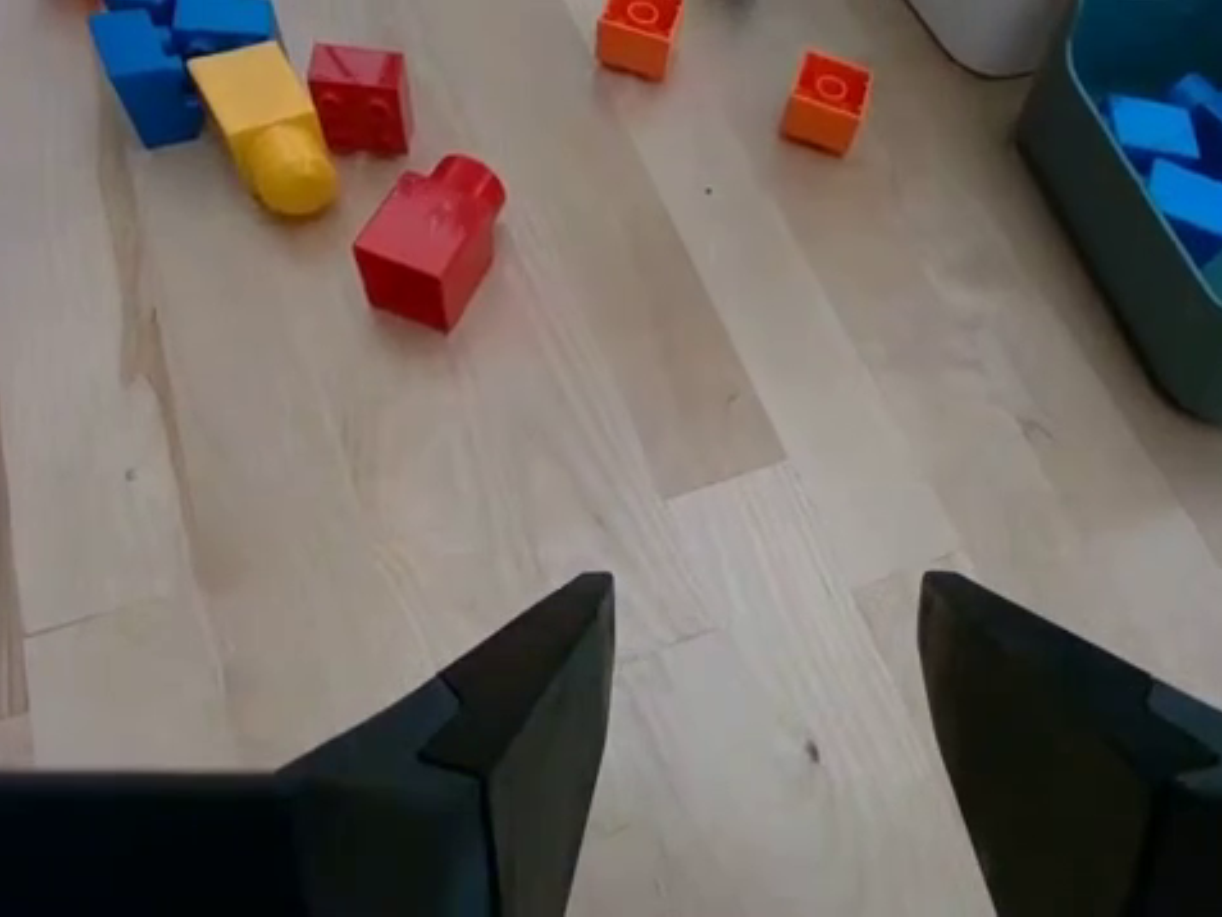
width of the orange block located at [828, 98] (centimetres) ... 3.2
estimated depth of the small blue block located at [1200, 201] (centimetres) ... 33.7
